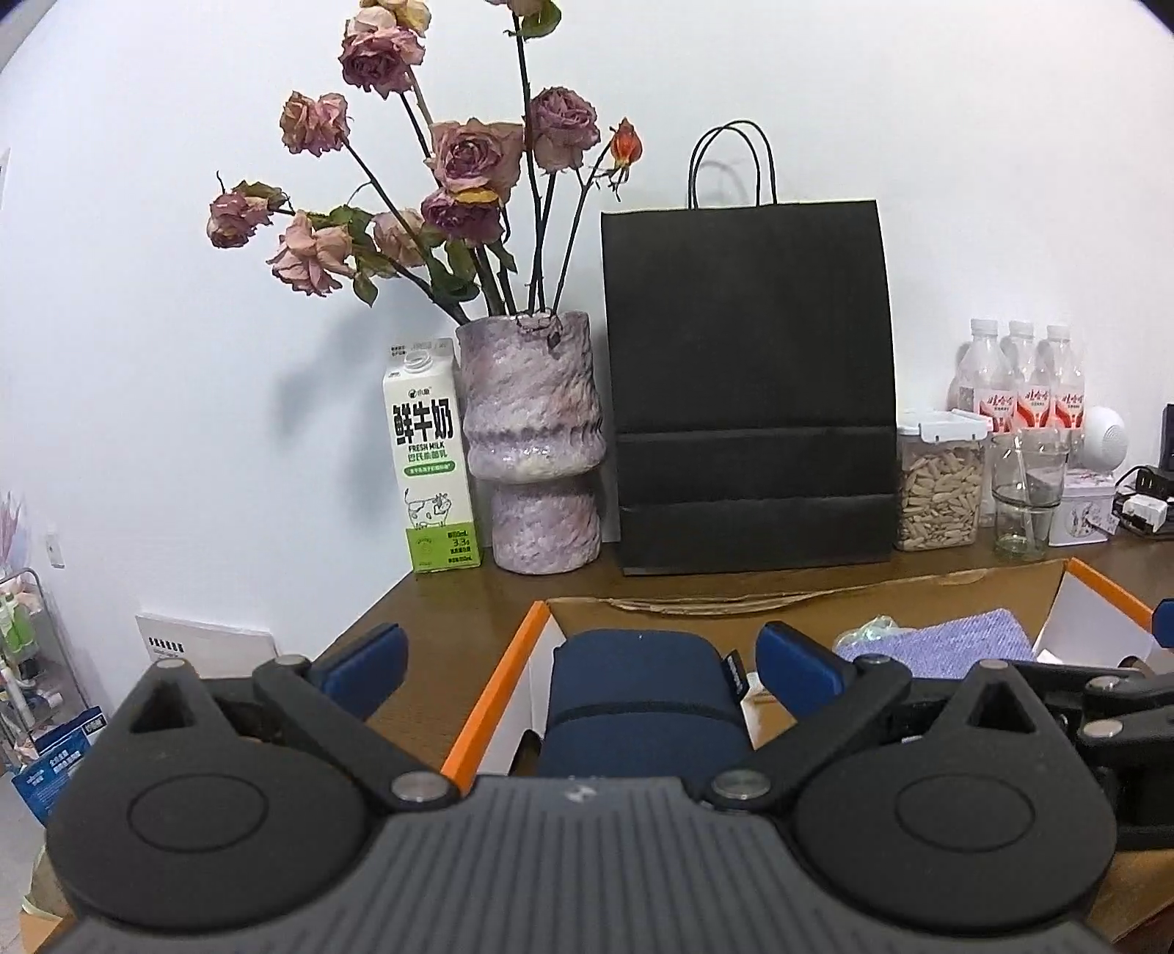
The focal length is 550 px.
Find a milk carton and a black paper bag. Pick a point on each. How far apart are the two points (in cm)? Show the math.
Milk carton: at (430, 461), depth ≈ 53.8 cm
Black paper bag: at (748, 388), depth ≈ 46.0 cm
Difference across the image ≈ 30.4 cm
Depth difference = 53.8 − 46.0 = 7.8 cm
Total distance = √(difference across the image² + depth difference²) = √(30.4² + 7.8²) = 31.4 cm
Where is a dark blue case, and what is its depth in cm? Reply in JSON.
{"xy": [646, 704], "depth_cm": 17.4}
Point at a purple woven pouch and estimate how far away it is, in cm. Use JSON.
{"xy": [946, 646], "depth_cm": 20.7}
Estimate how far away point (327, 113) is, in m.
0.361
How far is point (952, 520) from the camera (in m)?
0.455
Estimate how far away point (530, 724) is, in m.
0.225
